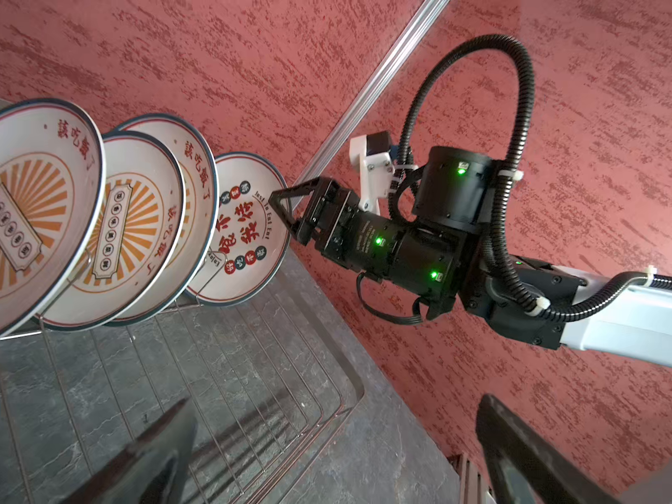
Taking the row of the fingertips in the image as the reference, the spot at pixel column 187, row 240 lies above it.
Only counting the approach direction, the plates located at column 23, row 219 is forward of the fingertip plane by 0.141 m.
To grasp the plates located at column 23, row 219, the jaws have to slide left.
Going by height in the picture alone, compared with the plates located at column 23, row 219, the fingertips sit lower.
